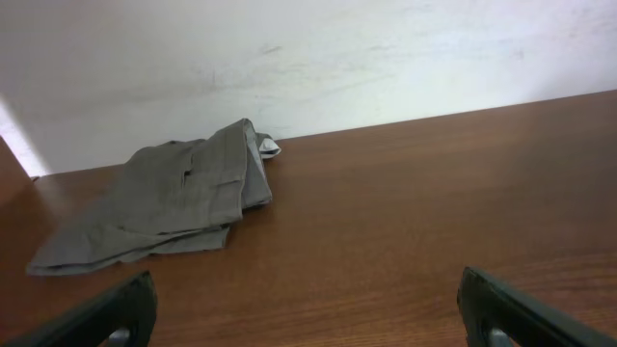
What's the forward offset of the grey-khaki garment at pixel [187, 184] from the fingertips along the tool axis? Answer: 31.5cm more.
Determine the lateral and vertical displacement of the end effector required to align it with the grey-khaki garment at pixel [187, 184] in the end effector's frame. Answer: Move the gripper 17.1cm to the left and 13.3cm down.
